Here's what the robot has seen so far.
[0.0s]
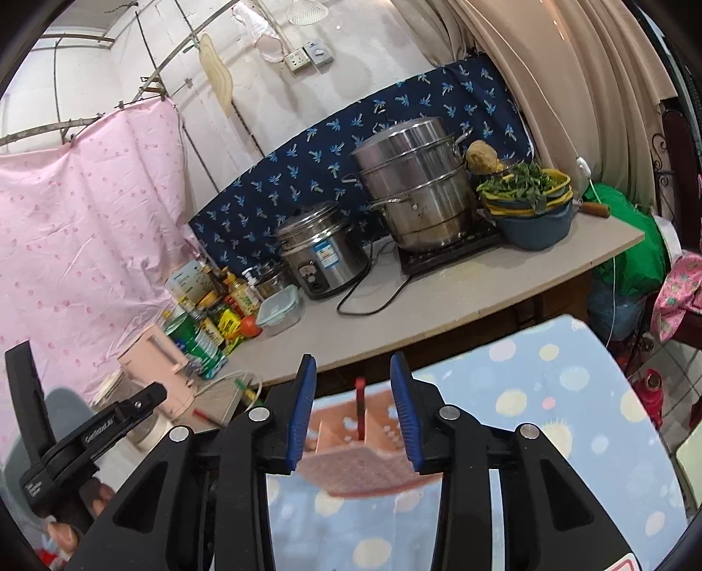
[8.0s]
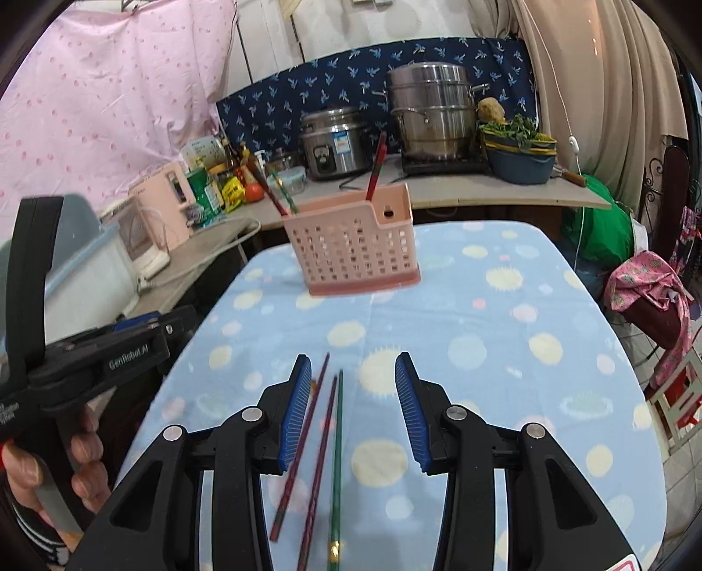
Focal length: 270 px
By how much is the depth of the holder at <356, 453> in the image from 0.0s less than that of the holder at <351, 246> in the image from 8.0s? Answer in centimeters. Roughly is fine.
15
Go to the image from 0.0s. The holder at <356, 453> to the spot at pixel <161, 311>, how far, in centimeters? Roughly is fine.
97
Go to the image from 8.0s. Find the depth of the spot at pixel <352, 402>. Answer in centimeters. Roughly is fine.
28
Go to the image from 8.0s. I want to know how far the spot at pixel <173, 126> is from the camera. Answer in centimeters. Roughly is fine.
78
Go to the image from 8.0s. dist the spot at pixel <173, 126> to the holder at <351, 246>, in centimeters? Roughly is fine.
105
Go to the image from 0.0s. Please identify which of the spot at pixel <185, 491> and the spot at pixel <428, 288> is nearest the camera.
spot at pixel <185, 491>
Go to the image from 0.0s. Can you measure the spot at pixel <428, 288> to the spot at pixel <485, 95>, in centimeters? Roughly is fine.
72
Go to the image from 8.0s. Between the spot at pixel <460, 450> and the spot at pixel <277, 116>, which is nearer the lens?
spot at pixel <460, 450>
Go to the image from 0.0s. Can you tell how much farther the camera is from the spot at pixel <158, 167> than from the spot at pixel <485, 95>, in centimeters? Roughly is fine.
20
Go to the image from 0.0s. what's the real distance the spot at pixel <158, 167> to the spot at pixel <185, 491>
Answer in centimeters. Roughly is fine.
129
